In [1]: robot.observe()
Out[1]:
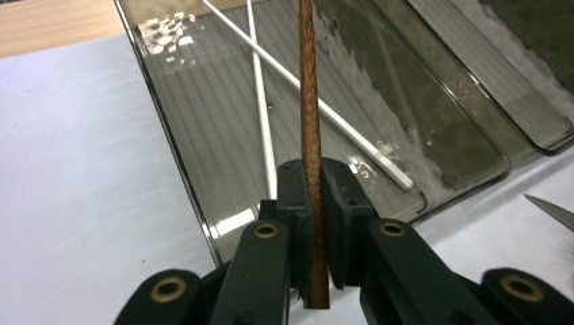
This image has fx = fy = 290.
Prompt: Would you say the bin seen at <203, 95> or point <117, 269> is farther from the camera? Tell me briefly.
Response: The bin seen at <203, 95> lies farther out.

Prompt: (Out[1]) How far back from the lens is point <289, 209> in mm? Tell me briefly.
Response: Depth: 79 mm.

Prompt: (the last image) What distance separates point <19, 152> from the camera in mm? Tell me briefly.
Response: It's about 206 mm away.

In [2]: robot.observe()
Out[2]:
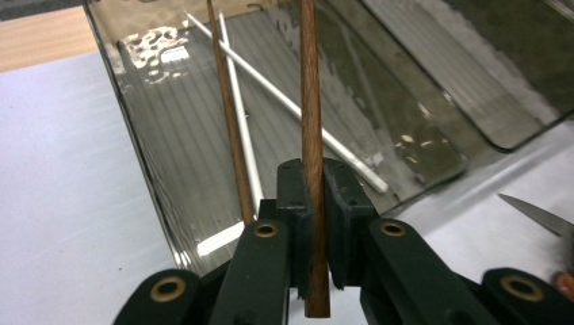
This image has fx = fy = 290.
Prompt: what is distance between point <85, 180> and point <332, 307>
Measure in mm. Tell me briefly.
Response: 195 mm or so.

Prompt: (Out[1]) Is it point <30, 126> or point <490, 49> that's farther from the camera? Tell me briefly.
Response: Point <490, 49> lies farther out.

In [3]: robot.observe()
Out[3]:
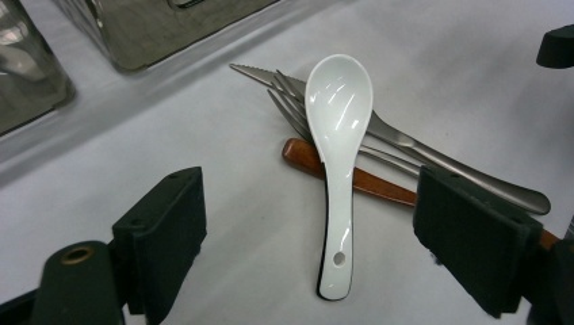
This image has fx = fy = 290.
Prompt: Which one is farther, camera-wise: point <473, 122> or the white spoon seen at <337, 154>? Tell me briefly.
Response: Point <473, 122> is further.

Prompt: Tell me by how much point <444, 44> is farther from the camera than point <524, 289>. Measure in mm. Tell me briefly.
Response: Roughly 182 mm.

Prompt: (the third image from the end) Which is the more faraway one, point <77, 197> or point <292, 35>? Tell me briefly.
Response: Point <292, 35> sits farther back.

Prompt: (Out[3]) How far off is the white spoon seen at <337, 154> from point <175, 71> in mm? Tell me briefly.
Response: Straight line: 109 mm.

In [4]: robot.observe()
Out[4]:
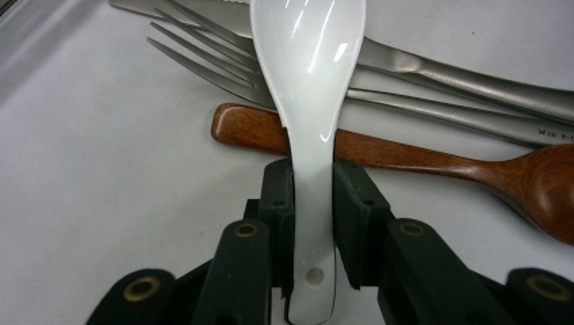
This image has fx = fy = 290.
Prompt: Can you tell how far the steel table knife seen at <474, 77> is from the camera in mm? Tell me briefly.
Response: I'd estimate 124 mm.

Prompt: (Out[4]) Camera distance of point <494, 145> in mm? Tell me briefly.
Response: That's 122 mm.

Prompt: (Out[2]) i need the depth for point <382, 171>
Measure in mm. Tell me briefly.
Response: Maybe 235 mm.

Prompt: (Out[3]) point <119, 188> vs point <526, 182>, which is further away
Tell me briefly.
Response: I'd go with point <526, 182>.

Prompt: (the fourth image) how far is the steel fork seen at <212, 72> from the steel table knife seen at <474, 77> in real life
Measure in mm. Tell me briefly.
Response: My estimate is 110 mm.

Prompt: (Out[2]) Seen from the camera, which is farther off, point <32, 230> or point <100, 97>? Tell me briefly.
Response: Probably point <100, 97>.

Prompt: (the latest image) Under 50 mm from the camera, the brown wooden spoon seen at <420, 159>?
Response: No

